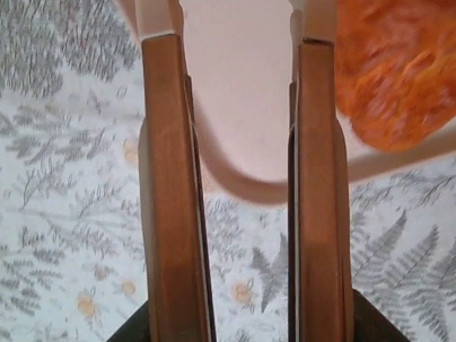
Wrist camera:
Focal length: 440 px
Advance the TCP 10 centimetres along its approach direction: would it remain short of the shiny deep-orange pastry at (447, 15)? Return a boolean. false
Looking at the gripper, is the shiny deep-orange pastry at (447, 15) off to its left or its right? Right!
